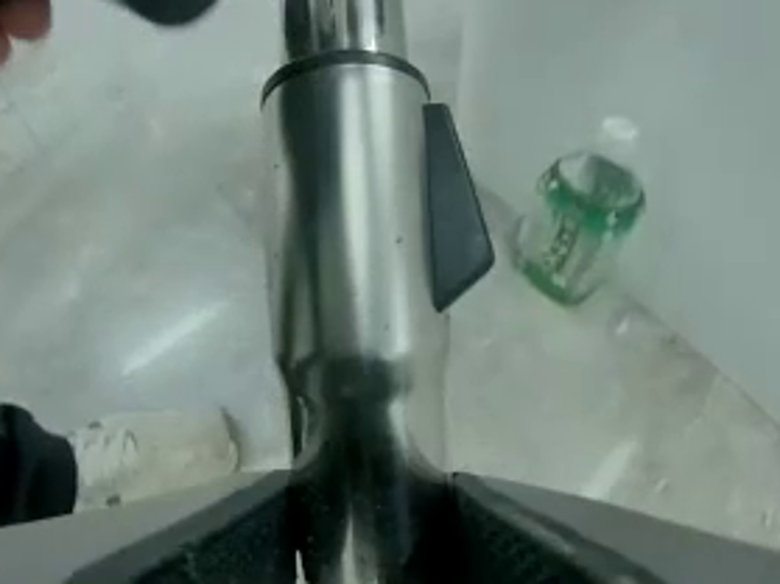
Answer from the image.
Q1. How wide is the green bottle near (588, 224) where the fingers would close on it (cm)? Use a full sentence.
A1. The green bottle near (588, 224) has a width of 9.0 centimeters.

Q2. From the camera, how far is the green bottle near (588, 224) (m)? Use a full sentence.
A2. In this image, the depth of the green bottle near (588, 224) is roughly 0.366 meters.

